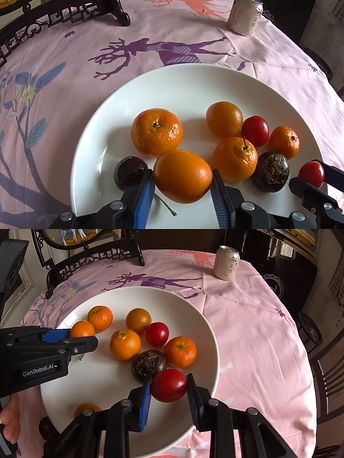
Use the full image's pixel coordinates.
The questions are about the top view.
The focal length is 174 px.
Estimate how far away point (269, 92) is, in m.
0.192
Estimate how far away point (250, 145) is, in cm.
14.2
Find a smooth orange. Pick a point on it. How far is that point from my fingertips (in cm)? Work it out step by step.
Where the fingertips would meet: at (181, 174), depth ~ 13.1 cm
Smooth orange: at (183, 175), depth ~ 10.2 cm
Ahead = object depth - fingertip depth = 10.2 - 13.1 = -2.9 cm
Right of the fingertips ~ 0.1 cm
Down from the fingertips ~ -0.6 cm
Distance = sqrt(ahead**2 + right**2 + down**2) = sqrt((-2.9)**2 + 0.1**2 + (-0.6)**2) = 3.0 cm
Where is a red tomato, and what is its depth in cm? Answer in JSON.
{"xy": [255, 131], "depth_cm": 16.1}
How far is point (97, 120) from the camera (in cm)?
14.1
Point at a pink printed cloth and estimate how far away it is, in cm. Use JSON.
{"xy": [69, 63], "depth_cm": 21.7}
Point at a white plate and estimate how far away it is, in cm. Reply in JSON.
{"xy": [182, 82], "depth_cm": 19.0}
